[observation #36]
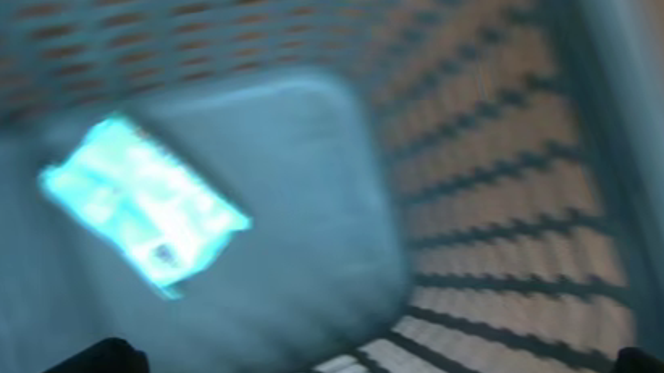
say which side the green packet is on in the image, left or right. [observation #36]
Left.
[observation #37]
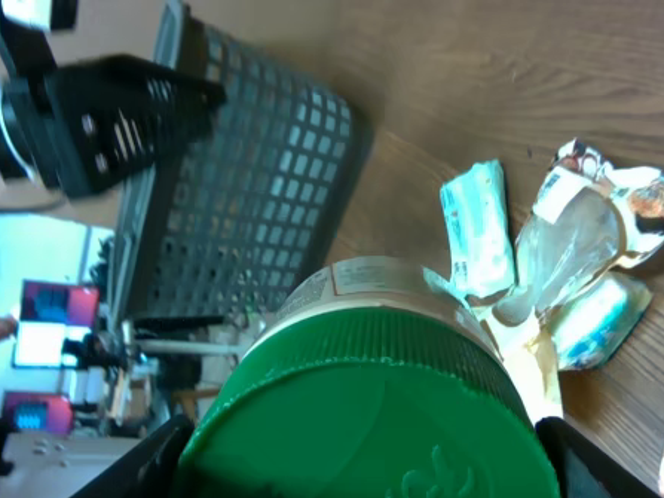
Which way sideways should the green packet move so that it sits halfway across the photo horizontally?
Left.
